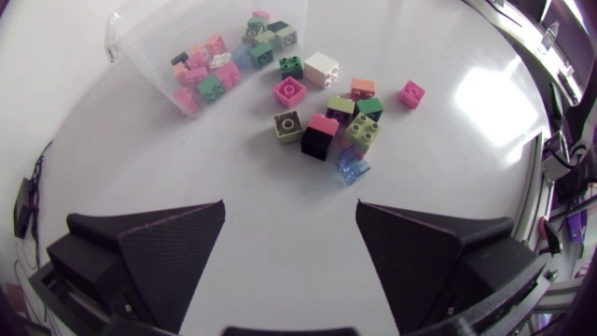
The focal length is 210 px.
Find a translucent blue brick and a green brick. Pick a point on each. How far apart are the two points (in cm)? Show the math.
Translucent blue brick: pixel (353, 167), depth: about 21.1 cm
Green brick: pixel (361, 132), depth: about 21.8 cm
Offset across the image: about 3.9 cm
Depth offset = 21.8 - 21.1 = 0.7 cm
Straight-line distance = sqrt(offset across the image^2 + depth offset^2) = sqrt(3.9^2 + 0.7^2) = 4.0 cm
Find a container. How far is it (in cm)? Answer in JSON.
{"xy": [156, 27], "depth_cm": 13.7}
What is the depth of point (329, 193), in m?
0.233
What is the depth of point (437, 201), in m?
0.214
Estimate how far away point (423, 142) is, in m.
0.247
